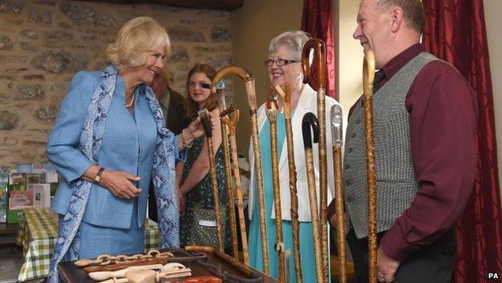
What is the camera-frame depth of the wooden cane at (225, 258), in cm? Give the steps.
Edge pixels: (187, 245), (259, 275)
True size across the view ~ 21.1 cm
Size in the image = sqrt((259 - 187)**2 + (275 - 245)**2) = 78 px
Focal length ~ 560 px
Distance from the camera = focal length * true size / size in the image = 560 * 21.1 / 78 = 151.5 cm
